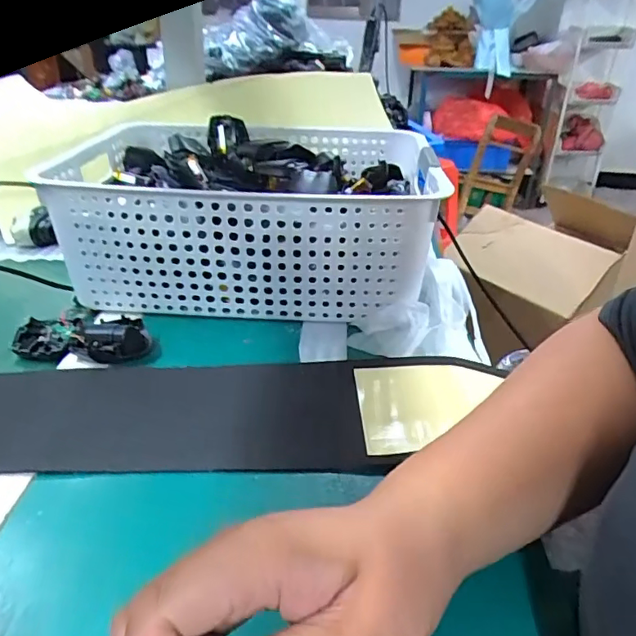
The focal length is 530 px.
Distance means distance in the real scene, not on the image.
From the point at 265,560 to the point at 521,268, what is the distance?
1459 millimetres

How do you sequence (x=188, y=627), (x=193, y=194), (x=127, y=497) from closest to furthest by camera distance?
(x=188, y=627) → (x=127, y=497) → (x=193, y=194)

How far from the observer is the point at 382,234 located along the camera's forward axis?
0.43 m

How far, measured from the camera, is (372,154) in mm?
644

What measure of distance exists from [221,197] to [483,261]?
123.5cm

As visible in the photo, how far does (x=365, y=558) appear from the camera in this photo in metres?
0.18

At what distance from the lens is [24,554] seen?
27.8 cm

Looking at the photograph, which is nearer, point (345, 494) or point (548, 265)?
point (345, 494)

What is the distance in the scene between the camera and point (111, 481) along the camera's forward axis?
318mm

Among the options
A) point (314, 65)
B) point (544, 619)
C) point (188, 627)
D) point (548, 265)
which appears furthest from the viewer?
point (548, 265)

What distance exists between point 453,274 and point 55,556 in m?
0.41

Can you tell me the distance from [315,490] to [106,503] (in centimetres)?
12.2

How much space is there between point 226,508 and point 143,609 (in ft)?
0.54

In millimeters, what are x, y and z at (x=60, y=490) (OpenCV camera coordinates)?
(-151, 101, 312)

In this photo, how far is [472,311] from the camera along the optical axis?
497mm

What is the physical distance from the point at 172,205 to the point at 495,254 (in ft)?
4.15

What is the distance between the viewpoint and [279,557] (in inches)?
6.66

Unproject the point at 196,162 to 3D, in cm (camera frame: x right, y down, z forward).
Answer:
(-13.3, -17.0, 58.3)

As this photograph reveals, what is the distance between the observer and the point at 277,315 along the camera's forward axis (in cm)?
48.5

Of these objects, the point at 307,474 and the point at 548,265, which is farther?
the point at 548,265

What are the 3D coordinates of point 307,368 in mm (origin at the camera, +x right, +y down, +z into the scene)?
(-8, 40, 423)

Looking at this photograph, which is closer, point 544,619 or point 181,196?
point 544,619

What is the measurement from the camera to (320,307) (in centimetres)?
47.5
